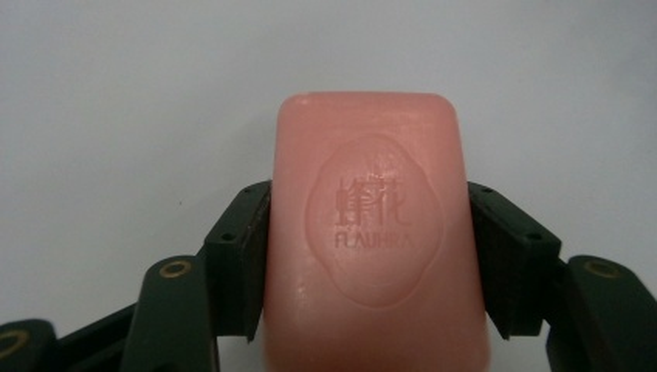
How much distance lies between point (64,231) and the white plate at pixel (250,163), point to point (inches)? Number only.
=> Not in this picture
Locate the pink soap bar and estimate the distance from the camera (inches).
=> (375,233), 2.9 inches
